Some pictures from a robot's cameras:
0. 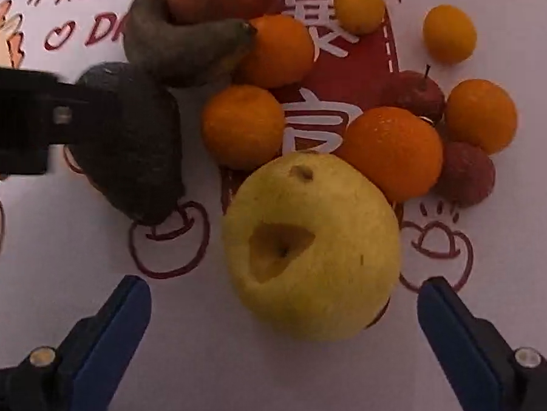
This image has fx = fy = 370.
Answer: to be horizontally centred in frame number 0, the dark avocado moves right.
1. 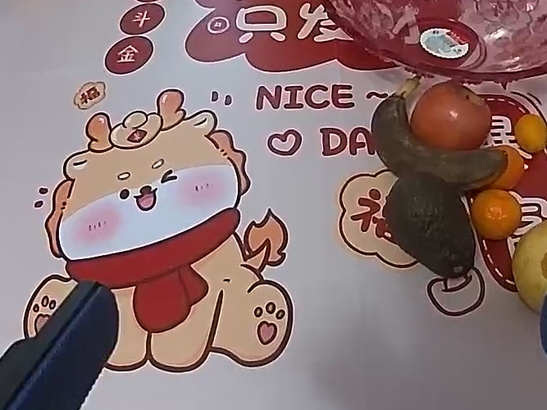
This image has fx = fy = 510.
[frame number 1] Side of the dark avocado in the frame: right.
